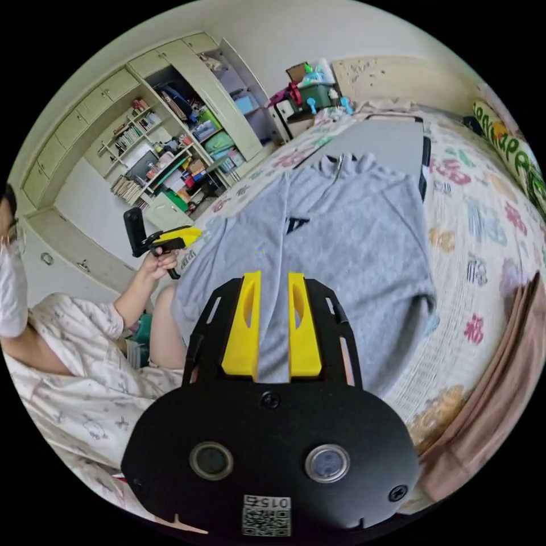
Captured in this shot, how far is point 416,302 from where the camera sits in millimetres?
219

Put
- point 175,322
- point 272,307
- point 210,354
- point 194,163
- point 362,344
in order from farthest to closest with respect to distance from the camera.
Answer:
point 194,163 → point 175,322 → point 272,307 → point 362,344 → point 210,354

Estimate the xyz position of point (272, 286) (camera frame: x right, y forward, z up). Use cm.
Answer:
(-0.3, 35.4, -1.6)

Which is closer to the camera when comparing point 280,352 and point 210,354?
point 210,354

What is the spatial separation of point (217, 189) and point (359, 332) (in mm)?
2851

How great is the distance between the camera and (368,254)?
0.289 meters

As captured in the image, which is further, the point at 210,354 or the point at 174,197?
the point at 174,197

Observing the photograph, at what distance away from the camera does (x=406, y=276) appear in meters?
0.232

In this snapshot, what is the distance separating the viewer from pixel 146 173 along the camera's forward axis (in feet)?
5.565

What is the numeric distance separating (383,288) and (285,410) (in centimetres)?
27.9

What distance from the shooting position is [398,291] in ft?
0.750

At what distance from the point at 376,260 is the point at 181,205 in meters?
2.948

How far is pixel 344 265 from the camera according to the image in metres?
0.296

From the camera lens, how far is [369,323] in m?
0.245

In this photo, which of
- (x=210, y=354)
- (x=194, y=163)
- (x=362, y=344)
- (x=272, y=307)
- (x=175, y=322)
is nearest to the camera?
(x=210, y=354)

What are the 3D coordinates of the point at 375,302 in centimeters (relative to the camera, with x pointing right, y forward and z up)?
(17.4, 24.4, -4.0)

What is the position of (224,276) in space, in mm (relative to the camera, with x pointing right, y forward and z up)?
(-140, 450, 7)

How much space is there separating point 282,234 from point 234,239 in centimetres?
20.0

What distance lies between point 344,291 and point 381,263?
9.5 centimetres

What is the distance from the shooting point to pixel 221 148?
6.757ft

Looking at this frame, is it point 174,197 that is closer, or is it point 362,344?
point 362,344

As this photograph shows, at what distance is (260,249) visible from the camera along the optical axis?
429 millimetres
